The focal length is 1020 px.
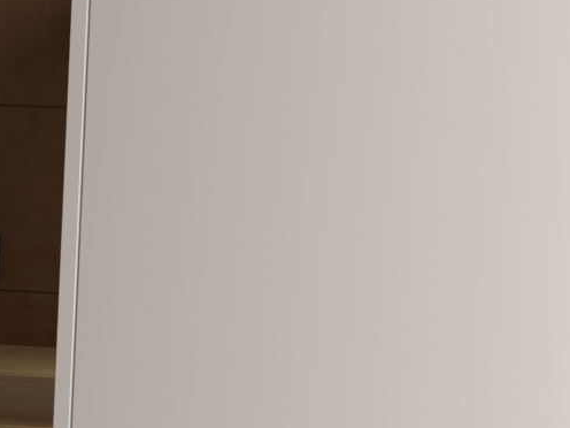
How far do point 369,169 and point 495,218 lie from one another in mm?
141

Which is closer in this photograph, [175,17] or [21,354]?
[175,17]

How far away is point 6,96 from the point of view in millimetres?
5586

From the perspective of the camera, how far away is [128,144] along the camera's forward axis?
113cm

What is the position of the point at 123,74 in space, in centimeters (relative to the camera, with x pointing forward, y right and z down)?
(113, -17, -15)

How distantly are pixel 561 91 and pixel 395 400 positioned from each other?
36 cm

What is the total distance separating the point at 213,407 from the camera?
1097mm

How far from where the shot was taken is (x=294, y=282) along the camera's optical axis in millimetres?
1081

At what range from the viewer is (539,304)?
1.02 meters

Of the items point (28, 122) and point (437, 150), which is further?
point (28, 122)

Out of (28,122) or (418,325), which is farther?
(28,122)

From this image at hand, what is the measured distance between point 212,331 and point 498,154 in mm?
356

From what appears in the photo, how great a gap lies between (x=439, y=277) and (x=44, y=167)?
4705 mm

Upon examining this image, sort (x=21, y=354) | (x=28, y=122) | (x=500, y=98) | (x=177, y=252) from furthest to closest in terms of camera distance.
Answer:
(x=28, y=122), (x=21, y=354), (x=177, y=252), (x=500, y=98)

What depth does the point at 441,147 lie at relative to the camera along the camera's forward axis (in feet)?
3.44

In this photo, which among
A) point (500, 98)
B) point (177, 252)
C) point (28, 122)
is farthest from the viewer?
point (28, 122)

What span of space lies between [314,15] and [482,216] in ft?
0.91

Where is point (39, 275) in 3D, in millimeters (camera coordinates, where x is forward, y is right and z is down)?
(5509, -1274, 324)

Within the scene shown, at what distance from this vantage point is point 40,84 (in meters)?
5.54

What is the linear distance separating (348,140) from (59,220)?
4594 millimetres

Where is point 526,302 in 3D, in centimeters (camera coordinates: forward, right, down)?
(102, 25, 9)

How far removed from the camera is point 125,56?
1.13 meters

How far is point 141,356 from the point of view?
3.67 feet
